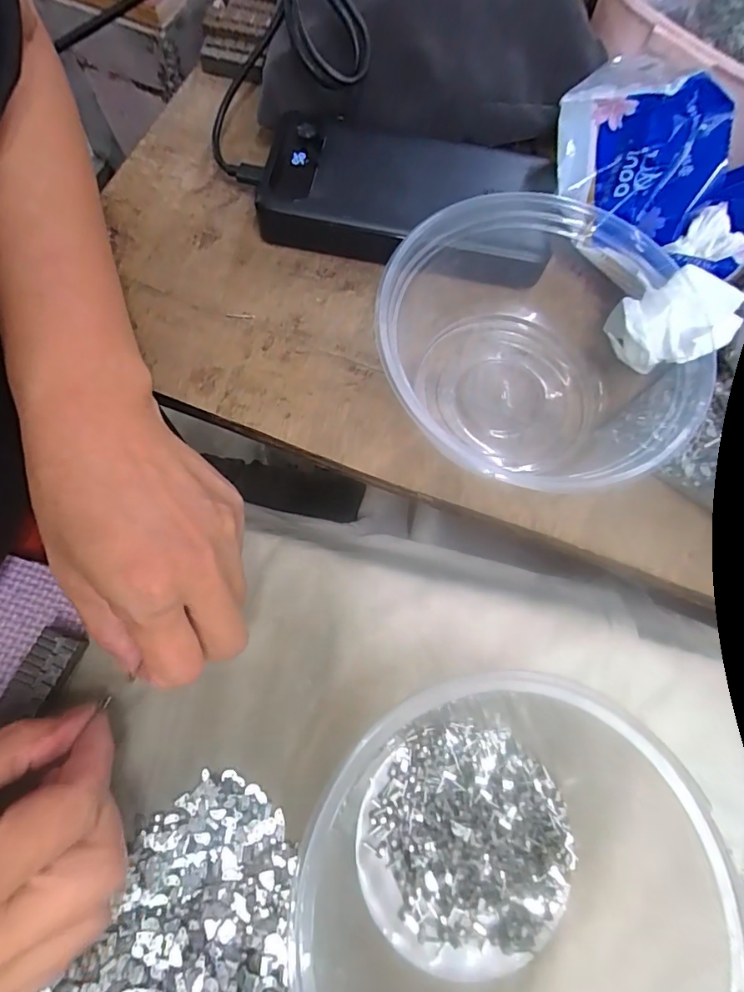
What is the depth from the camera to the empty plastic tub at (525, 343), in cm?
23.4
